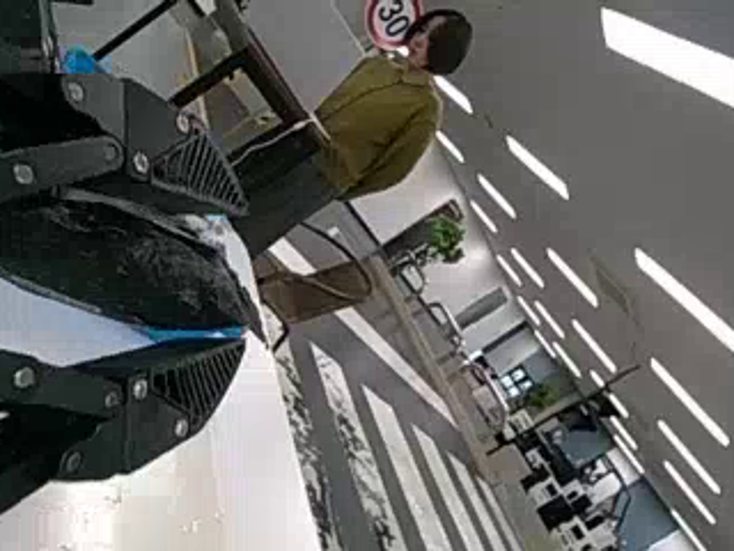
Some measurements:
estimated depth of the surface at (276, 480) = 0.5 meters.
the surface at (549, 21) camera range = 3.8 meters.
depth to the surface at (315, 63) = 1.8 meters.
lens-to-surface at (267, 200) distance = 1.8 meters.
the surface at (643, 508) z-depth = 7.4 meters.
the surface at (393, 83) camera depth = 1.9 meters.
